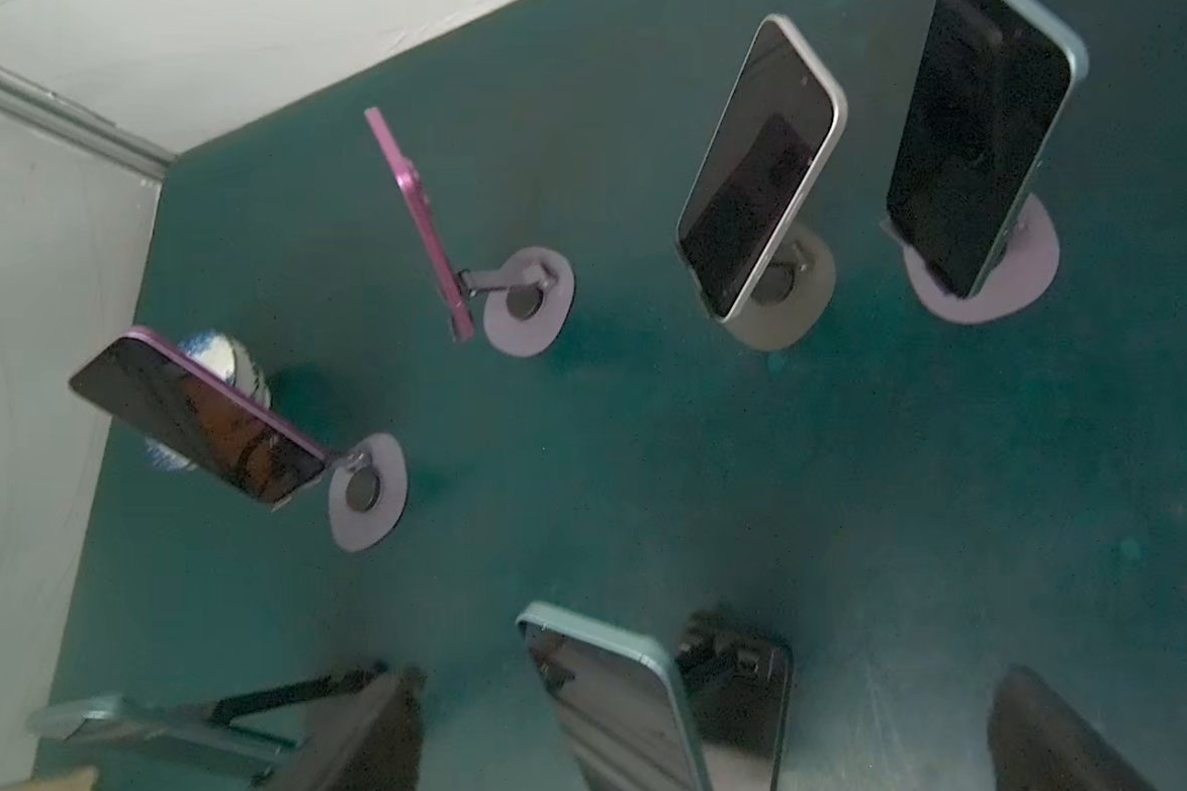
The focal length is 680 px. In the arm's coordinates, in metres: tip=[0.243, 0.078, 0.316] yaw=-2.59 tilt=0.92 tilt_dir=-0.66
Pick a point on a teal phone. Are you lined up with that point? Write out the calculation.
Teal phone: at (613, 681)
Where the gripper would land if lowered straight down: (946, 648)
Gap right in the image ≈ -0.108 m
Gap up in the image ≈ -0.010 m
Image right, in the arm's axes = (cos(yaw), sin(yaw)) = (cos(-2.59), sin(-2.59)) = (-0.852, -0.524)
Image up, in the arm's axes = (-sin(yaw), cos(yaw)) = (0.524, -0.852)
Move = gap right * image right + gap up * image up = -0.108 * (-0.852, -0.524) + (-0.010) * (0.524, -0.852) = (0.087, 0.065) m
Target = tip + move = (0.243, 0.078) + (0.087, 0.065) = (0.330, 0.143) m
Length of the move = sqrt(0.087^2 + 0.065^2) = 0.109 m
Lined up (within 0.02 m)? 0.109 >= 0.02, so no
